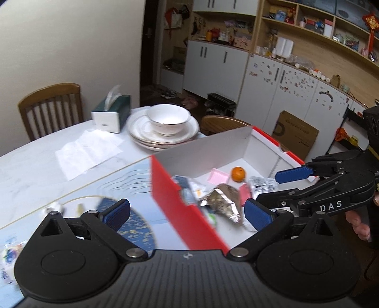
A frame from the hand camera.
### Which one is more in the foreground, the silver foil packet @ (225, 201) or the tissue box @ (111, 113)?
silver foil packet

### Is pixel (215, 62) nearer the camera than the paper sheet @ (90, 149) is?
no

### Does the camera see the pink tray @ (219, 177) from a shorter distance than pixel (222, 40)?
yes

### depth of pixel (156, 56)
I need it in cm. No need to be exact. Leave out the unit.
276

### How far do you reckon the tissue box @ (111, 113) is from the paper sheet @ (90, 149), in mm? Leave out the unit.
120

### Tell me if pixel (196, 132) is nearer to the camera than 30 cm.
no

